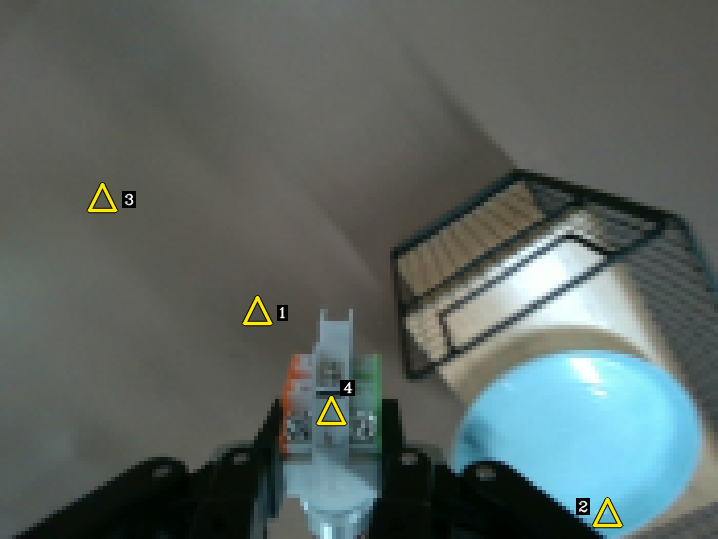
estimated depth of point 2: 36 cm
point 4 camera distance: 12 cm
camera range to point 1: 50 cm
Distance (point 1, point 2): 39 cm
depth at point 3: 47 cm
